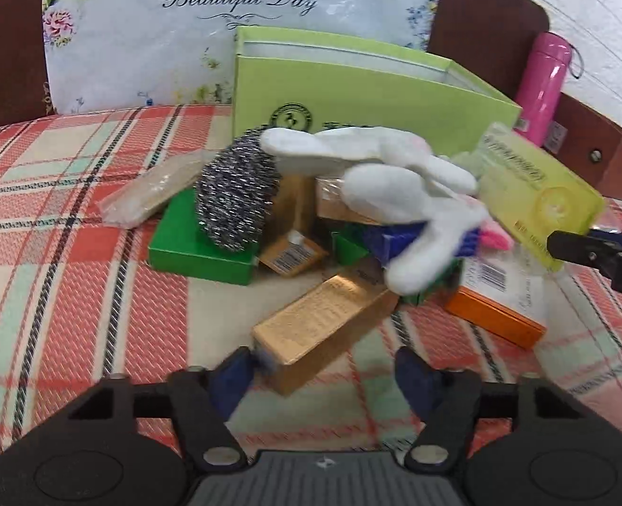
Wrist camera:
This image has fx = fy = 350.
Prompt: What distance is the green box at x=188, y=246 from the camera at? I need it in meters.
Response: ~0.19 m

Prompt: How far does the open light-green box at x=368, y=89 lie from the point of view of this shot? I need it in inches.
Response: ~11 in

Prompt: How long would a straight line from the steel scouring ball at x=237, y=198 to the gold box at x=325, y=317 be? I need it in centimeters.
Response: ~8 cm

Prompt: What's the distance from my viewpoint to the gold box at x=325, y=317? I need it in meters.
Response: ~0.14 m

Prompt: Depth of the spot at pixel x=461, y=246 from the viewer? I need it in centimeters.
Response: ~17 cm

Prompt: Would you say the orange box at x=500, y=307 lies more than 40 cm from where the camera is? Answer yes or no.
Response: no

